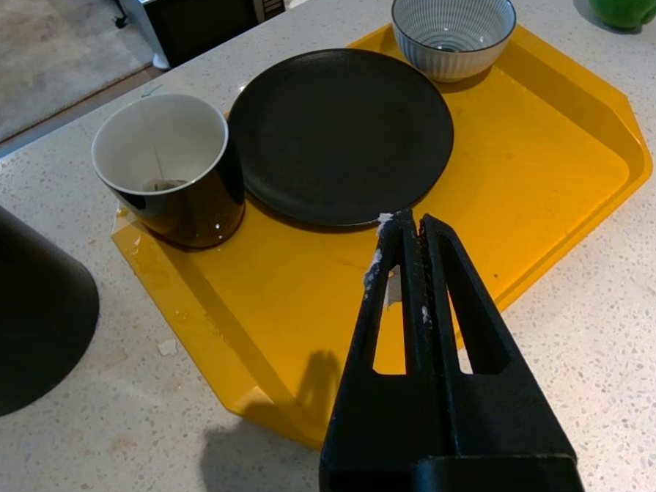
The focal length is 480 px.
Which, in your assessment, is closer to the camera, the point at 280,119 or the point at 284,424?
the point at 284,424

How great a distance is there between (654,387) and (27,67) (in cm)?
229.1

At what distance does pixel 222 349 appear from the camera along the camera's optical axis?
33.1 centimetres

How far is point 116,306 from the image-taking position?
39.0 cm

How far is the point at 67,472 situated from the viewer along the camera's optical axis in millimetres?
330

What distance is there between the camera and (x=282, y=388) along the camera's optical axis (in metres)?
0.335

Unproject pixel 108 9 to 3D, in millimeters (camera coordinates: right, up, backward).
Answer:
(-932, 1008, -2109)

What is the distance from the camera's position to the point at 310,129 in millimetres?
441

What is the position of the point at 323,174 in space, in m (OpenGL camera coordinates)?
(-0.003, 0.063, -0.418)

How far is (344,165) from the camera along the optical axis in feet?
1.386

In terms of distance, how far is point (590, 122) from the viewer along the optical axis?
42.9 centimetres

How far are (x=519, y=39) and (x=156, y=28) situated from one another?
1521 mm

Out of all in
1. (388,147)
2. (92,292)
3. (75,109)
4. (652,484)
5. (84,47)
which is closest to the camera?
(652,484)

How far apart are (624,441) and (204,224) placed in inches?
13.11

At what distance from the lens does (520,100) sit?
1.511 ft

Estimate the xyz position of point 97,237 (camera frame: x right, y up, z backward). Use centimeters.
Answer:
(-19.4, 0.7, -42.2)

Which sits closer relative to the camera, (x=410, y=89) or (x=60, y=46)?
(x=410, y=89)

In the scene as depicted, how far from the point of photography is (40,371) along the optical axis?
1.124 ft

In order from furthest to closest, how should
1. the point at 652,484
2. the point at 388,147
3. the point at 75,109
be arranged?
the point at 75,109 → the point at 388,147 → the point at 652,484

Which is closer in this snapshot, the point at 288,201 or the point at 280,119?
the point at 288,201

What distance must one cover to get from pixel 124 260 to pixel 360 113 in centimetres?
24.5

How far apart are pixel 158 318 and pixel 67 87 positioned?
1.840 meters

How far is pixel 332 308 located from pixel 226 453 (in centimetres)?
12.4
